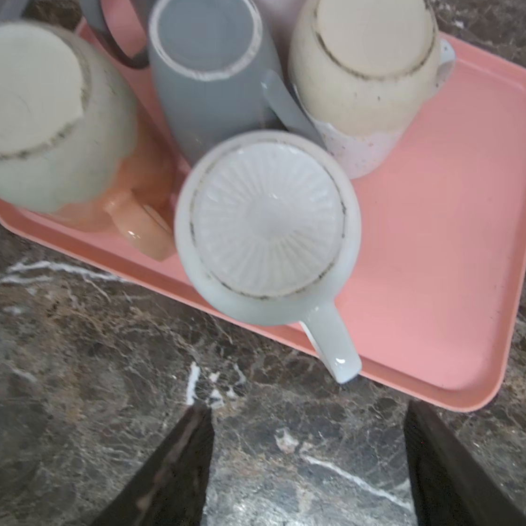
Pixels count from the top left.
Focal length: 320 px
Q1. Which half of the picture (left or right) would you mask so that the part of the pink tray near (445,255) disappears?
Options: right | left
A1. right

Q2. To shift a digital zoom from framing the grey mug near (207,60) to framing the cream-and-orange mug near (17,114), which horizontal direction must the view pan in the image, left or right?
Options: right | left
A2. left

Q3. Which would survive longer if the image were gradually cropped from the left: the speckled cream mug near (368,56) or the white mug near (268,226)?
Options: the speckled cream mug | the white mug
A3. the speckled cream mug

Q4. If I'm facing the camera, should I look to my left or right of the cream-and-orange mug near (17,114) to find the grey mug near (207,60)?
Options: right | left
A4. left

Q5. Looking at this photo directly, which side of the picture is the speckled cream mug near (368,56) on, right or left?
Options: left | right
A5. right

